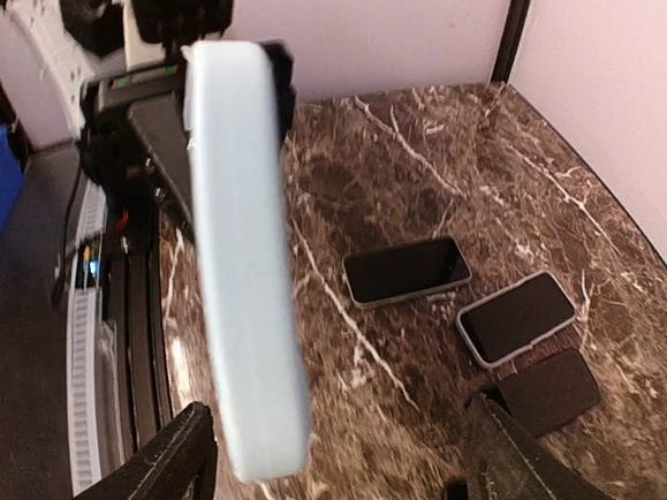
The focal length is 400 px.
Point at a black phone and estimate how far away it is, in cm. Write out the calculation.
Position in the image: (406, 271)
Edge pixels: (348, 283), (465, 259)
Size in pixels = √((465 − 348)² + (283 − 259)²) = 119 px
Physical size ≈ 14.5 cm
Distance = focal length × physical size ÷ size in pixels = 400 × 14.5 ÷ 119 = 48.7 cm
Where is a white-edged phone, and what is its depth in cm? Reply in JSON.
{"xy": [517, 318], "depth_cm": 41.1}
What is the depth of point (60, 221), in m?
0.49
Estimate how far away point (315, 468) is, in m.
0.32
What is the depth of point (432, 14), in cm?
67.2
